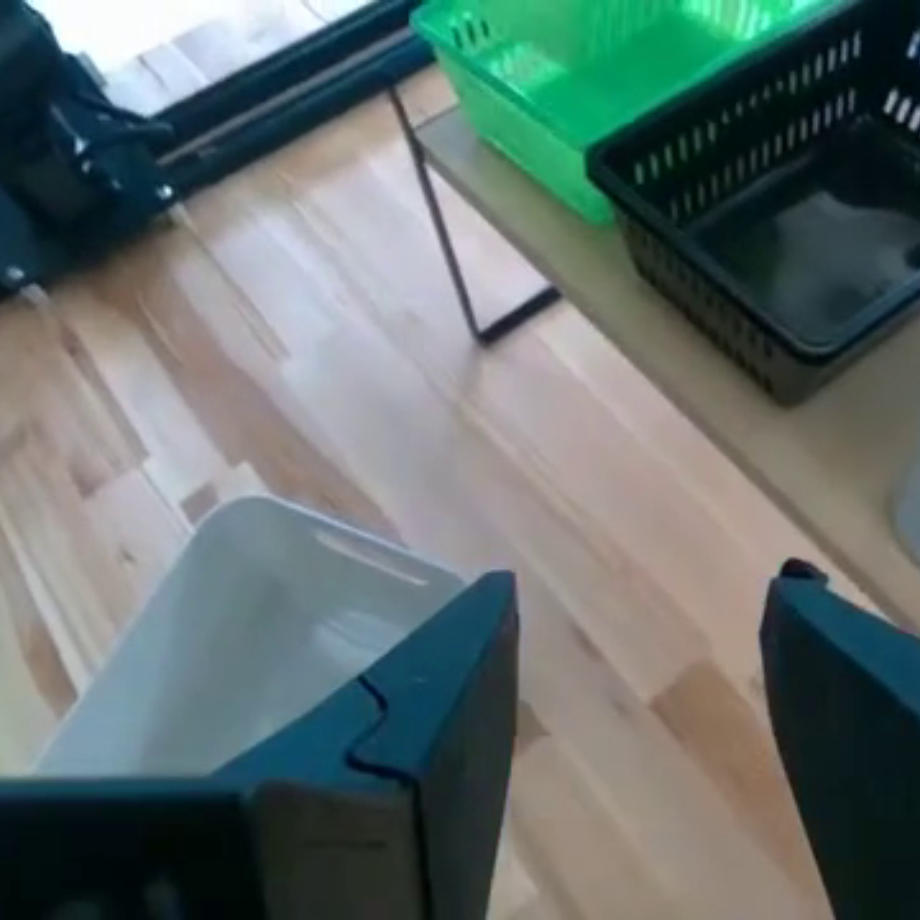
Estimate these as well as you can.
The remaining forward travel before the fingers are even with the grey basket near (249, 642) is 0.261 metres.
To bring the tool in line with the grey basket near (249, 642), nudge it left.
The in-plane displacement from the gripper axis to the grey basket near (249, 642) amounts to 0.171 metres to the left and 0.174 metres down.
